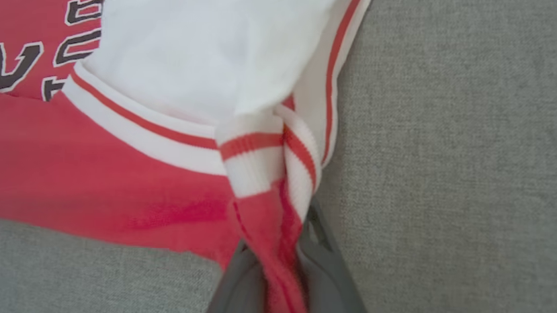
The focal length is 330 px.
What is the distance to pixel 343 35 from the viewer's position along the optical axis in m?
0.132

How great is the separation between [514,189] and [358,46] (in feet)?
0.258

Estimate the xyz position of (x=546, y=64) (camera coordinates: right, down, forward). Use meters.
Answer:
(0.094, -0.032, 0.109)

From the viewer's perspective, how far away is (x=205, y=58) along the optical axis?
0.129m

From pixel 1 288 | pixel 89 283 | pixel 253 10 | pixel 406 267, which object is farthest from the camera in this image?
pixel 1 288

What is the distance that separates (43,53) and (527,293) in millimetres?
258

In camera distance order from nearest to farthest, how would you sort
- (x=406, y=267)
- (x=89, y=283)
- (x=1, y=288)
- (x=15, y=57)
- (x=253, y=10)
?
1. (x=406, y=267)
2. (x=253, y=10)
3. (x=89, y=283)
4. (x=1, y=288)
5. (x=15, y=57)

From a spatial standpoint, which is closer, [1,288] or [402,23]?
[402,23]

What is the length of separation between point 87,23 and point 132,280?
148mm

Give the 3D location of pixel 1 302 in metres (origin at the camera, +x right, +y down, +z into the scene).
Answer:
(-0.141, 0.074, 0.168)

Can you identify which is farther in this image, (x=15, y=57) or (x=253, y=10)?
(x=15, y=57)

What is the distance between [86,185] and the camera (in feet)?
0.465

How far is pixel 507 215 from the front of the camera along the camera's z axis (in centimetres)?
9.8

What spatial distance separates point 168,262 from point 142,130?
5.4cm

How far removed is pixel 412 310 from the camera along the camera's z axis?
102 millimetres

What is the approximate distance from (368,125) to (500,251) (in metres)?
0.059

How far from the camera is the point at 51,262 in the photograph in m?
0.159

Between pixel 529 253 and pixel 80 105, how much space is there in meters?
0.182

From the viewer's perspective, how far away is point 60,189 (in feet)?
0.483

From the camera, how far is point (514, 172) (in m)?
0.100

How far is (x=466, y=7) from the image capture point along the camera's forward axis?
5.02 inches

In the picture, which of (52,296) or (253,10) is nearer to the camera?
(253,10)

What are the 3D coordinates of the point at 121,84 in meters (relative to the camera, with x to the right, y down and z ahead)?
(-0.065, -0.030, 0.142)
